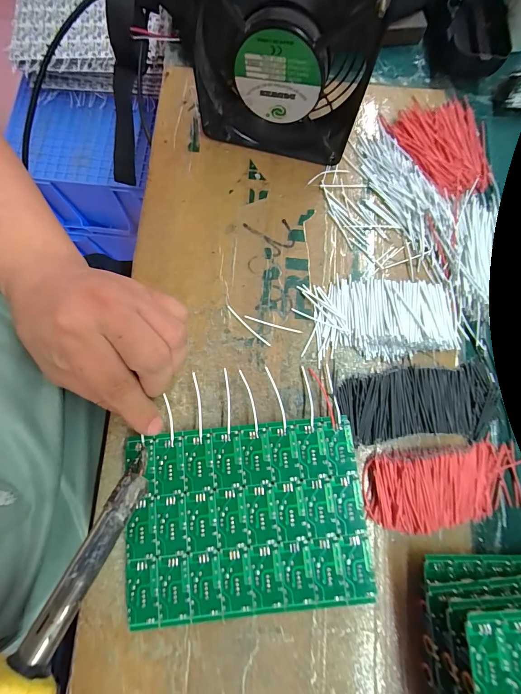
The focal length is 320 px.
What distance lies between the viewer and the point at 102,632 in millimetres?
205

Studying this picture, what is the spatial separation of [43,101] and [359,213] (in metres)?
0.734

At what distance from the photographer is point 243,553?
0.204 meters

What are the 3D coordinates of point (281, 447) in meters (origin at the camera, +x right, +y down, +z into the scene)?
(0.015, 0.070, 0.220)

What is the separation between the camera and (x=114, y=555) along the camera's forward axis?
0.704 ft

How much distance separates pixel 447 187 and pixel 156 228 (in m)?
0.241

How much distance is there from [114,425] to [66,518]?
7.4cm

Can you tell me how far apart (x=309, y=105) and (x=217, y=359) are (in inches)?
7.69

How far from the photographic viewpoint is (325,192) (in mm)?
270

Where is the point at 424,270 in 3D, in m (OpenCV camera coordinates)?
(0.134, -0.063, 0.259)

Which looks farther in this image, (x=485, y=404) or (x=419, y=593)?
(x=485, y=404)

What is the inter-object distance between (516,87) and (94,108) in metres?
0.714

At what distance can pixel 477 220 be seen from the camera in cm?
25.4

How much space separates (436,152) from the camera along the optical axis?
270mm

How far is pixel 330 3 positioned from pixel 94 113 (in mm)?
661

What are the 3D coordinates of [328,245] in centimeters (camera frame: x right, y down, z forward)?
(5.6, -8.4, 26.2)

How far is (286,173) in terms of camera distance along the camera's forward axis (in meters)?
0.275

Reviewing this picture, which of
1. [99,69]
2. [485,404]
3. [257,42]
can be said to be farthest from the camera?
[99,69]

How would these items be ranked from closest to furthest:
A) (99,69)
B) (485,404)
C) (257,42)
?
1. (257,42)
2. (485,404)
3. (99,69)

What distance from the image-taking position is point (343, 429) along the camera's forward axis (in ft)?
0.731

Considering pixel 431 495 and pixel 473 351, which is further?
pixel 473 351

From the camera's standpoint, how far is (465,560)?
208 millimetres
